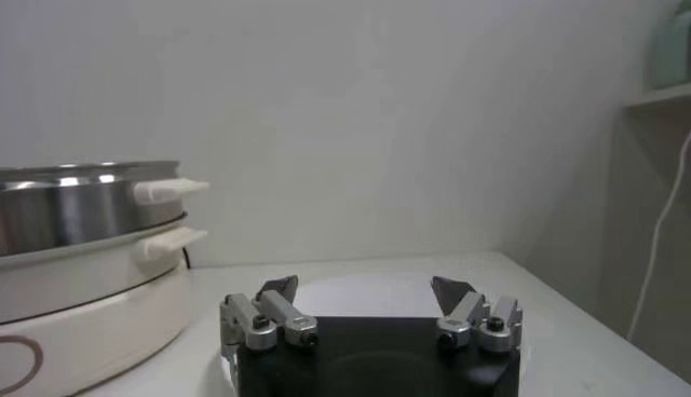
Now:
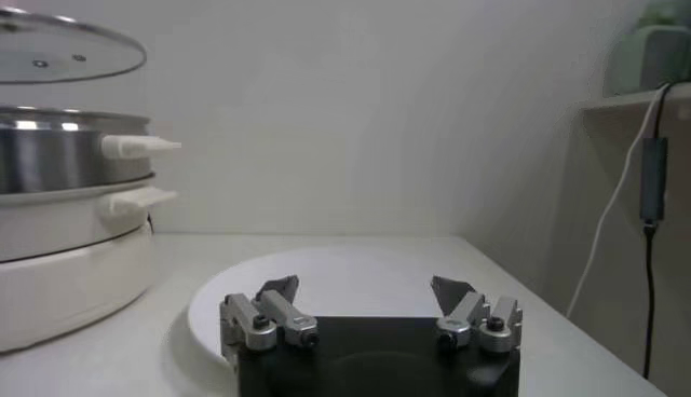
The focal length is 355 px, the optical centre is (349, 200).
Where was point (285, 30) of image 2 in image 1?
[304, 62]
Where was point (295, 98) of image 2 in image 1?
[318, 126]
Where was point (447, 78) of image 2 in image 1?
[470, 90]
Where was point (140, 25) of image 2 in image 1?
[170, 73]
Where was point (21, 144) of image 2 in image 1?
[64, 199]
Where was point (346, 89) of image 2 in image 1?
[368, 112]
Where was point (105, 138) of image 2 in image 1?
[136, 186]
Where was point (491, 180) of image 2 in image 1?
[528, 191]
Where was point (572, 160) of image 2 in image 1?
[616, 162]
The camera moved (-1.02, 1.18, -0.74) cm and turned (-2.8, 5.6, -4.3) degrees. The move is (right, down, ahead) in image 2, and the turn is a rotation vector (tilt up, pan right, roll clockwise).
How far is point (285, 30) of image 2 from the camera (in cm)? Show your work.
Match in image 1: (304, 62)
Lens distortion: small
Corrected for the turn = (304, 62) rotated by (2.8, -5.6, 4.3) degrees = (279, 35)
Shift in x = 279 − 285 = -6 px, too small to triangulate
Depth ≈ 65.7 cm
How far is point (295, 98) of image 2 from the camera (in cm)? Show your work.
Match in image 1: (318, 126)
Lens distortion: small
Corrected for the turn = (318, 126) rotated by (2.8, -5.6, 4.3) degrees = (289, 103)
Shift in x = 289 − 295 = -6 px, too small to triangulate
Depth ≈ 68.0 cm
